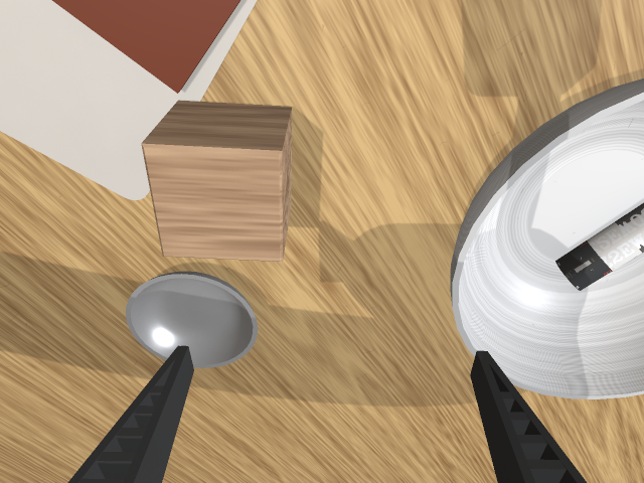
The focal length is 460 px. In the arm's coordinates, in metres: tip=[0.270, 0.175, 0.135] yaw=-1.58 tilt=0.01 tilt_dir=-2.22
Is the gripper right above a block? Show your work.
Block: pixel (221, 180)
Where the gripper would land: (332, 165)
Error right in the picture: about -0.045 m
Error up in the picture: about 0.020 m, after correcting for the viewing angle (in raw pixels, the point is below the landing spot)
Picture right, in the arm's axes = (cos(yaw), sin(yaw)) = (cos(-1.58), sin(-1.58)) = (-0.009, -1.000)
Picture up, in the arm's axes = (-sin(yaw), cos(yaw)) = (1.000, -0.009)
Move = error right * picture right + error up * picture up = -0.045 * (-0.009, -1.000) + 0.020 * (1.000, -0.009) = (0.020, 0.045) m
Goal = tip + move = (0.270, 0.175) + (0.020, 0.045) = (0.290, 0.220) m
Distance to move = sqrt(0.020^2 + 0.045^2) = 0.049 m
Lined up (within 0.02 m)? 0.049 >= 0.02, so no
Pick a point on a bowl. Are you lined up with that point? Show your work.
Bowl: pixel (584, 191)
Where the gripper would land: (332, 165)
Error right in the picture: about 0.134 m
Error up in the picture: about -0.012 m
Picture right, in the arm's axes = (cos(yaw), sin(yaw)) = (cos(-1.58), sin(-1.58)) = (-0.009, -1.000)
Picture up, in the arm's axes = (-sin(yaw), cos(yaw)) = (1.000, -0.009)
Move = error right * picture right + error up * picture up = 0.134 * (-0.009, -1.000) + (-0.012) * (1.000, -0.009) = (-0.013, -0.134) m
Goal = tip + move = (0.270, 0.175) + (-0.013, -0.134) = (0.257, 0.041) m
Distance to move = sqrt((-0.013)^2 + (-0.134)^2) = 0.135 m
Lined up (within 0.02 m)? 0.135 >= 0.02, so no
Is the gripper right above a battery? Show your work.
Battery: pixel (631, 235)
Where the gripper would land: (332, 165)
Error right in the picture: about 0.154 m
Error up in the picture: about -0.027 m
Picture right, in the arm's axes = (cos(yaw), sin(yaw)) = (cos(-1.58), sin(-1.58)) = (-0.009, -1.000)
Picture up, in the arm's axes = (-sin(yaw), cos(yaw)) = (1.000, -0.009)
Move = error right * picture right + error up * picture up = 0.154 * (-0.009, -1.000) + (-0.027) * (1.000, -0.009) = (-0.028, -0.154) m
Goal = tip + move = (0.270, 0.175) + (-0.028, -0.154) = (0.242, 0.021) m
Distance to move = sqrt((-0.028)^2 + (-0.154)^2) = 0.157 m
Lined up (within 0.02 m)? 0.157 >= 0.02, so no
